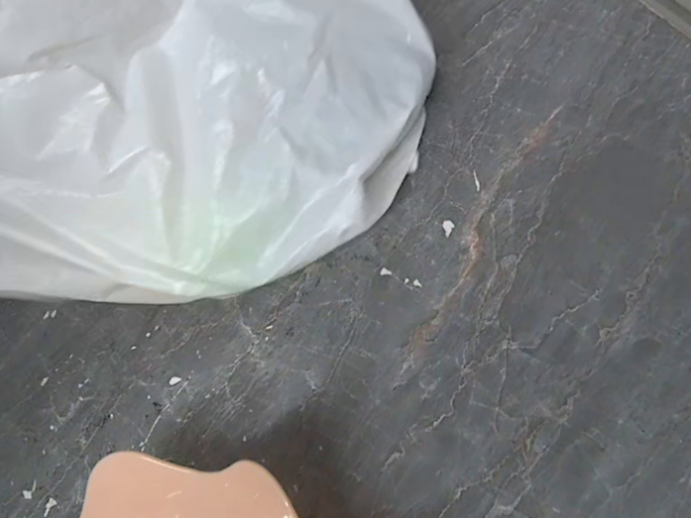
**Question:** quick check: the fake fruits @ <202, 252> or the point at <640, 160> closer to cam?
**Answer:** That's the point at <640, 160>.

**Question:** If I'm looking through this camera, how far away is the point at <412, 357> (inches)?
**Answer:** 15.3 inches from the camera.

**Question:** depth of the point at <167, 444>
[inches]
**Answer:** About 17.9 inches from the camera.

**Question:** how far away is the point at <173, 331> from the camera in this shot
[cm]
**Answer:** About 49.3 centimeters from the camera.

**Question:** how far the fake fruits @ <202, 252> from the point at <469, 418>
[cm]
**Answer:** I'd say 18.3 centimeters.

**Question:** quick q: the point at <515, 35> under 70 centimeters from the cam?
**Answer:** yep

